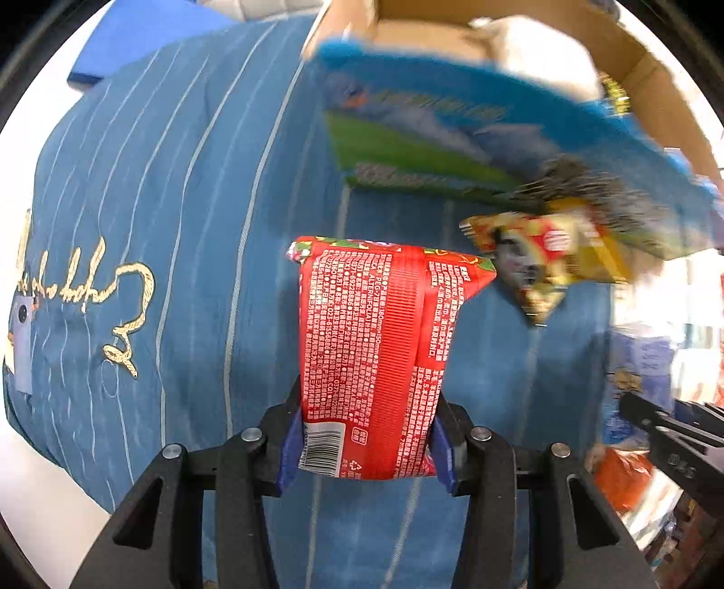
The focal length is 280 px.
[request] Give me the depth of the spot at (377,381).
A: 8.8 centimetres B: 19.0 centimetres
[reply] A: 8.8 centimetres
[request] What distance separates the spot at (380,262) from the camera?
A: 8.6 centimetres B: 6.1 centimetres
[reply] A: 8.6 centimetres
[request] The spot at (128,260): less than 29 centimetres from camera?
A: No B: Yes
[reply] B: Yes
